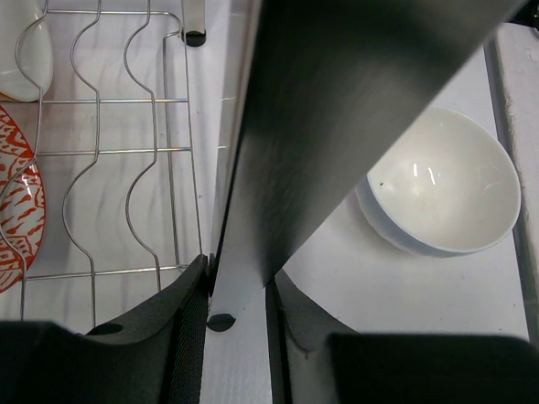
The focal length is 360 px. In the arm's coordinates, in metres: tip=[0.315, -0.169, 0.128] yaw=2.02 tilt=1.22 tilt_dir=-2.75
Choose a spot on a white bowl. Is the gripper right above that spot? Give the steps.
White bowl: at (440, 196)
Going straight down, the gripper lands at: (238, 264)
Error right in the picture ≈ 0.181 m
Error up in the picture ≈ 0.088 m
Picture right, in the arm's axes = (cos(yaw), sin(yaw)) = (cos(2.02), sin(2.02)) = (-0.434, 0.901)
Picture up, in the arm's axes = (-sin(yaw), cos(yaw)) = (-0.901, -0.434)
Move = error right * picture right + error up * picture up = 0.181 * (-0.434, 0.901) + 0.088 * (-0.901, -0.434) = (-0.158, 0.125) m
Goal = tip + move = (0.315, -0.169) + (-0.158, 0.125) = (0.157, -0.044) m
Length of the move = sqrt((-0.158)^2 + 0.125^2) = 0.201 m
Lined up (within 0.02 m)? 0.201 >= 0.02, so no
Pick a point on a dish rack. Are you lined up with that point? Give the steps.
Dish rack: at (109, 130)
Going straight down, the gripper lands at: (238, 264)
Error right in the picture ≈ -0.099 m
Error up in the picture ≈ 0.133 m
Picture right, in the arm's axes = (cos(yaw), sin(yaw)) = (cos(2.02), sin(2.02)) = (-0.434, 0.901)
Picture up, in the arm's axes = (-sin(yaw), cos(yaw)) = (-0.901, -0.434)
Move = error right * picture right + error up * picture up = -0.099 * (-0.434, 0.901) + 0.133 * (-0.901, -0.434) = (-0.077, -0.147) m
Goal = tip + move = (0.315, -0.169) + (-0.077, -0.147) = (0.238, -0.316) m
Length of the move = sqrt((-0.077)^2 + (-0.147)^2) = 0.166 m
Lined up (within 0.02 m)? 0.166 >= 0.02, so no
